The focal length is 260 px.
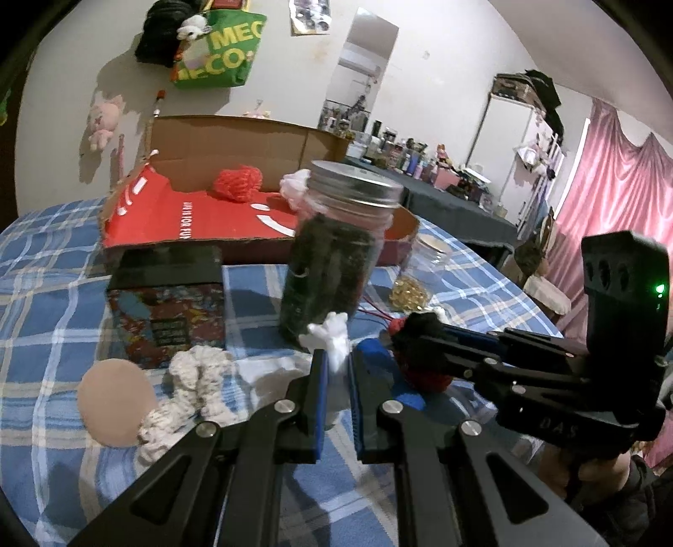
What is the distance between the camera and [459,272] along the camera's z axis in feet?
1.342

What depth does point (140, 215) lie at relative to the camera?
0.752ft

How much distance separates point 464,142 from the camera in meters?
1.626

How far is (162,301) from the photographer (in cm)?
11.1

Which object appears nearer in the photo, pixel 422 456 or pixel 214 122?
pixel 422 456

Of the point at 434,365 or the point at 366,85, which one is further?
the point at 366,85

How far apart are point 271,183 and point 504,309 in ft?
1.516

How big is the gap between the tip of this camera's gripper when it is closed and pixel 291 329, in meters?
0.063

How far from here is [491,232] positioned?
1292 mm

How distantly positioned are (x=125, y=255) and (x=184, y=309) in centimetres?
5.4

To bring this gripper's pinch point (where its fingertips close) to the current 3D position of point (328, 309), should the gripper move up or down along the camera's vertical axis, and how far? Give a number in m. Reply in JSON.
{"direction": "up", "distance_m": 0.023}

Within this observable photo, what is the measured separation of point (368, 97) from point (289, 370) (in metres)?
4.809

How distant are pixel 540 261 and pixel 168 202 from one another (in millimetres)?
2317

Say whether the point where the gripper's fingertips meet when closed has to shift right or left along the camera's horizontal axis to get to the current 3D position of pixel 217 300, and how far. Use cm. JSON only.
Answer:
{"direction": "left", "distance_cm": 6.4}

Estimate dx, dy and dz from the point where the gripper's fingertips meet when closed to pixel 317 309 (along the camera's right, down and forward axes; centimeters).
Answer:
(-1.3, -2.3, 3.7)

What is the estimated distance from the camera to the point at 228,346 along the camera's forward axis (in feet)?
0.554

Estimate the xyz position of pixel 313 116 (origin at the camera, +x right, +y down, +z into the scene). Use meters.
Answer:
(-0.121, -0.912, 1.117)

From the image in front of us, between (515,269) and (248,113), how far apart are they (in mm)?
2360

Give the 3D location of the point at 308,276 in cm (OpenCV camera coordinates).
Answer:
(-1.8, -1.0, 15.7)

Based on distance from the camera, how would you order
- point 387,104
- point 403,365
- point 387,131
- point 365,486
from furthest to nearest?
point 387,104 > point 387,131 > point 403,365 > point 365,486

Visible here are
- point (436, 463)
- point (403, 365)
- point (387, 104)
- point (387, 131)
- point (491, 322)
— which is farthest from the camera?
point (387, 104)

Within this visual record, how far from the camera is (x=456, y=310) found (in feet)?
0.953

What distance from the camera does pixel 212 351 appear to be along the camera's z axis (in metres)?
0.135

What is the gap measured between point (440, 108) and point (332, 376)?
1.942 meters

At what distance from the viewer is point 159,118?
26.9cm

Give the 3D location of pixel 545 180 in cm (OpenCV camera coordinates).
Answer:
(188.2, -100.8, 159.2)
